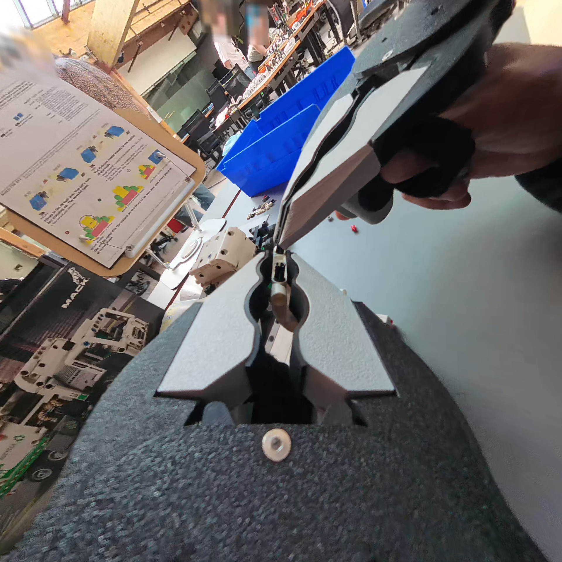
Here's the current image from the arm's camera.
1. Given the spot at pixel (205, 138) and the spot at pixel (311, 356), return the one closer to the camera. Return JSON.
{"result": "spot at pixel (311, 356)"}
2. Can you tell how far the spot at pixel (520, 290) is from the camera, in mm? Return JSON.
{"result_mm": 163}
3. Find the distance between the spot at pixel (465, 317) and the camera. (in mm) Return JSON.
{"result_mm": 174}
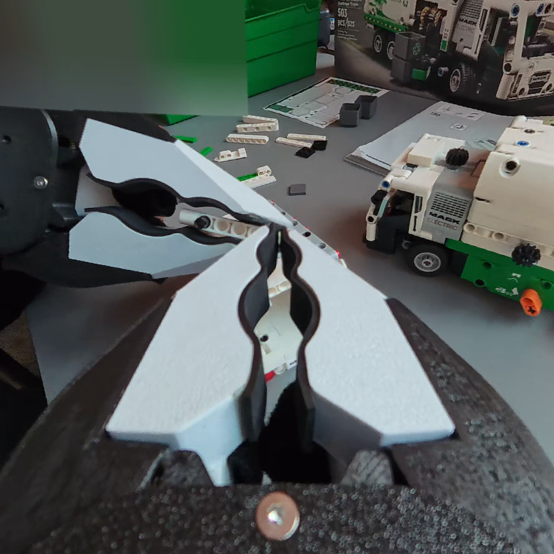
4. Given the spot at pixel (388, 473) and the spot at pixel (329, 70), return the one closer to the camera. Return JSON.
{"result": "spot at pixel (388, 473)"}
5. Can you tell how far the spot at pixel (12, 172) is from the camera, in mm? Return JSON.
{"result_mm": 161}
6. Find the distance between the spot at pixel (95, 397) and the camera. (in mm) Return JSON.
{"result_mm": 72}
